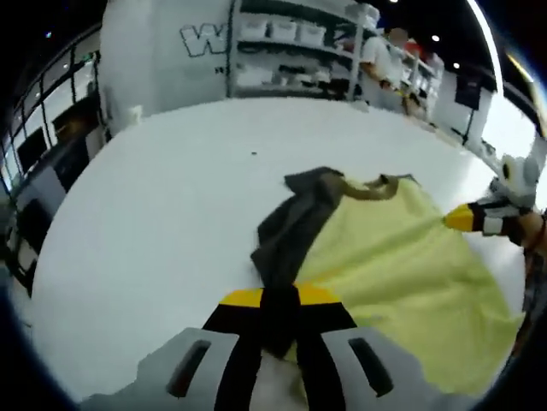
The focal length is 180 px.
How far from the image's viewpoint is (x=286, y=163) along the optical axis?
0.325 meters

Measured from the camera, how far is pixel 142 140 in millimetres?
253

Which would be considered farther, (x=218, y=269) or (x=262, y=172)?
(x=262, y=172)

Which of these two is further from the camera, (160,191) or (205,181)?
(205,181)

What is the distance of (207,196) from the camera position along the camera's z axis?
203 millimetres

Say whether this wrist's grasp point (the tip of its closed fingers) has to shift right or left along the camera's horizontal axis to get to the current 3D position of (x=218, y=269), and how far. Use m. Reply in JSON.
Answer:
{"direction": "left", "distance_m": 0.048}

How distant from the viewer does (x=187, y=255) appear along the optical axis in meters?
0.141

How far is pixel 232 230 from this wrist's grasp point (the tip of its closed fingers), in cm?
7.2

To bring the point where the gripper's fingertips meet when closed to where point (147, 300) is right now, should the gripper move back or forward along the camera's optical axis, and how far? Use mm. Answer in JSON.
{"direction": "back", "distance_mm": 26}

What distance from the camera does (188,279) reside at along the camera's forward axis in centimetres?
12.5

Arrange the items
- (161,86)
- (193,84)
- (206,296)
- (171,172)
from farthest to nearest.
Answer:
(193,84) → (161,86) → (171,172) → (206,296)

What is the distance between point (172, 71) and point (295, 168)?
3.967ft

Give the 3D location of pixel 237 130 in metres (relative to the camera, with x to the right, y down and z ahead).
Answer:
(-0.094, -0.173, 0.390)

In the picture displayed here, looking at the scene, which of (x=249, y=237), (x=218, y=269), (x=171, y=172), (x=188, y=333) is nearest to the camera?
(x=188, y=333)

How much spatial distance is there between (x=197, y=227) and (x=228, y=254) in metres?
0.043

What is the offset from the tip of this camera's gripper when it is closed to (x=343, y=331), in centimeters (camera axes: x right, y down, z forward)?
(3.0, 0.3, -6.5)

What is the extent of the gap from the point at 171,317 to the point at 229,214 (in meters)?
0.122

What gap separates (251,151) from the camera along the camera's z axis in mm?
322

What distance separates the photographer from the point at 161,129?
0.302 m

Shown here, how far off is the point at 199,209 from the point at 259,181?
0.101 metres

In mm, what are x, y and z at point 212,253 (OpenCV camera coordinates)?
(-59, 43, 152)

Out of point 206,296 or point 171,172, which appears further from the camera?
point 171,172

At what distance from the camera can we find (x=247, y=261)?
0.157m

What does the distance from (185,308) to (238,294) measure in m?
0.055

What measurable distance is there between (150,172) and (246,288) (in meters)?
0.196

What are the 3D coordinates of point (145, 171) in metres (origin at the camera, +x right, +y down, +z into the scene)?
(-0.182, -0.046, 0.199)

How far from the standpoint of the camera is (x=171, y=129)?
1.025ft
